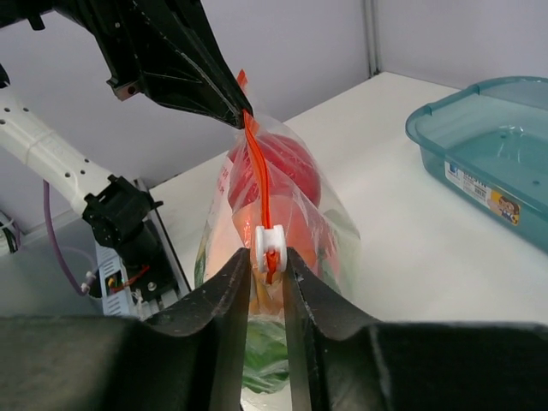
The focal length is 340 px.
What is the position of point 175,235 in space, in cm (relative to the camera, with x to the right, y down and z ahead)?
(-18.0, 5.0, 61.3)

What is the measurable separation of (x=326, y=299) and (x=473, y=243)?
1.401 ft

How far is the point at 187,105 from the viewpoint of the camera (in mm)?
237

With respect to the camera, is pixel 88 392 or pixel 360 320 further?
pixel 360 320

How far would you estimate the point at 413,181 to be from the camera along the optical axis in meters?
0.56

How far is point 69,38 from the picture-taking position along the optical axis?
2.045 ft

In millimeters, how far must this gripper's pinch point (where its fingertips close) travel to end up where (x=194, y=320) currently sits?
78

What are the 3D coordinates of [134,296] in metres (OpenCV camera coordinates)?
(-0.215, 0.136, 0.513)

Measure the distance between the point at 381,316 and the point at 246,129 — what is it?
0.30 metres

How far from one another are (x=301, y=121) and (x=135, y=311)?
56.5 cm

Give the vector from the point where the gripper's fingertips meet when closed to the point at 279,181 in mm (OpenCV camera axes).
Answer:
(7, -36, 47)

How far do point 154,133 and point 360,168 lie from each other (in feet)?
1.57

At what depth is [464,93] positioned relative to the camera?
57.1 cm

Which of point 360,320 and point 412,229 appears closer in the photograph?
point 360,320

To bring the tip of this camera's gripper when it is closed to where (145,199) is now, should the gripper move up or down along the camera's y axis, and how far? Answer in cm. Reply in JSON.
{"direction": "up", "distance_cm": 3.3}

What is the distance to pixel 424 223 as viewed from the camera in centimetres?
48.4

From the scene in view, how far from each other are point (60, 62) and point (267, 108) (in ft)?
1.53

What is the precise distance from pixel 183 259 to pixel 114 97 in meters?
0.40

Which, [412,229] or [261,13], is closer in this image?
[412,229]

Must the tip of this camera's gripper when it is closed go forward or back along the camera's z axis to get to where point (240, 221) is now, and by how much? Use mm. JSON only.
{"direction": "forward", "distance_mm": 28}

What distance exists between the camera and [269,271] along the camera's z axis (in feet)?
0.46

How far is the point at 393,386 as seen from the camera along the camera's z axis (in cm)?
3.0

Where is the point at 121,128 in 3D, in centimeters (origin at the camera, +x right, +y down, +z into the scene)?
(-34.0, -17.7, 74.3)

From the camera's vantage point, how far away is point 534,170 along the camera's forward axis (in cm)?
50.3

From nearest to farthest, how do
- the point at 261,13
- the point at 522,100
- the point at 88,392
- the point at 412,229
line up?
the point at 88,392
the point at 412,229
the point at 522,100
the point at 261,13

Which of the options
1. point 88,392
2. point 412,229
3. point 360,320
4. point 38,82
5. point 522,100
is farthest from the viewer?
point 38,82

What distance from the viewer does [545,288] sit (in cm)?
36.8
